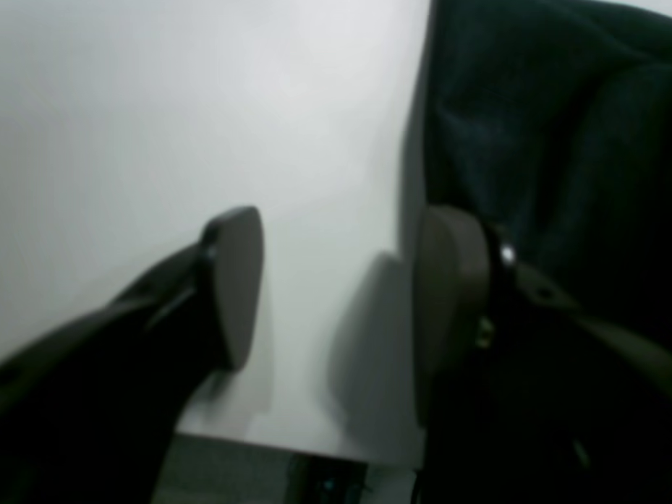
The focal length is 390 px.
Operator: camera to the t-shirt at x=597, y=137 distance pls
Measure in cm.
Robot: Maybe 13.8 centimeters.
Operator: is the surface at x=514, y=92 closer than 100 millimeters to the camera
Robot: no
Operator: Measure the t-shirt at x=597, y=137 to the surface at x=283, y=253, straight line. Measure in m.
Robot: 0.118 meters
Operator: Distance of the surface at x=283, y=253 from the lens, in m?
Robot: 0.122 meters or so.
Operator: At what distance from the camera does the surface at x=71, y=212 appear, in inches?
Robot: About 4.3 inches from the camera.
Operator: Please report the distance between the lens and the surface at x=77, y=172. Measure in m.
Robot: Close to 0.109 meters.
